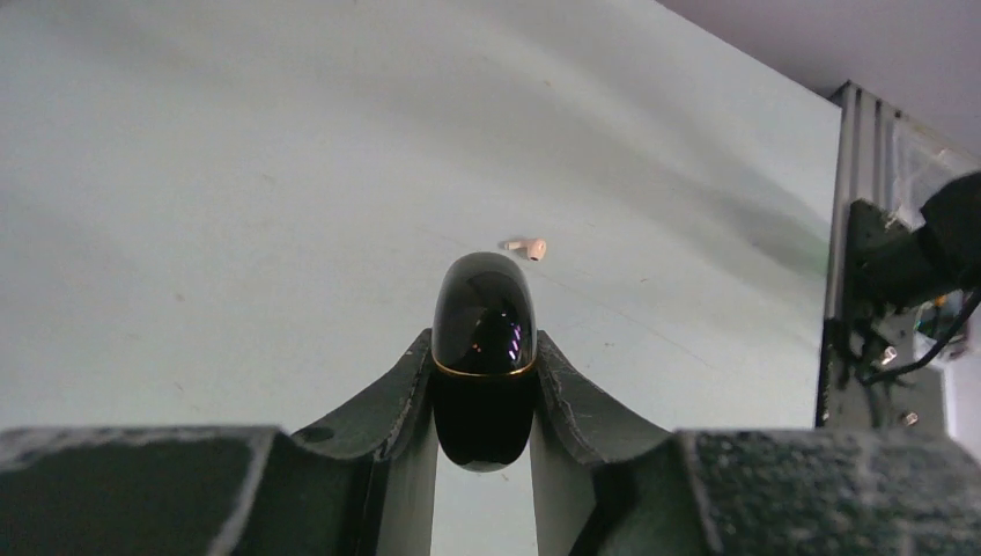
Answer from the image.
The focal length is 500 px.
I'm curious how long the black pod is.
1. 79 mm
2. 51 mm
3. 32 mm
2

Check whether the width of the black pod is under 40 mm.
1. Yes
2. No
1

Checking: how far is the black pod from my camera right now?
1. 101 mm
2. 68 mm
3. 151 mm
1

